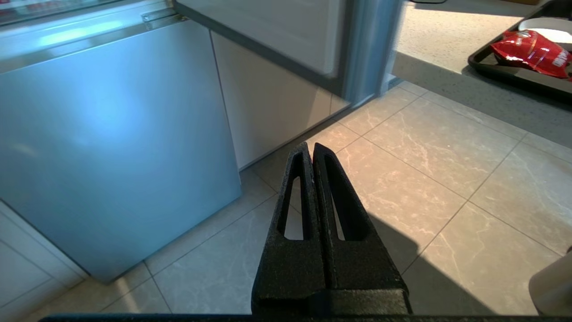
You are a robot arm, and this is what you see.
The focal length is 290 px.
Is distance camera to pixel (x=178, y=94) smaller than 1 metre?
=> yes
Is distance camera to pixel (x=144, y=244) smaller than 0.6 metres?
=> no
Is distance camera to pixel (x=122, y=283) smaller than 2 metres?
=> yes
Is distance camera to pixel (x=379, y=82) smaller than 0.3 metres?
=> no
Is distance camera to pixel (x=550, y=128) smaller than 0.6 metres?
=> yes
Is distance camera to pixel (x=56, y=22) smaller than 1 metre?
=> yes
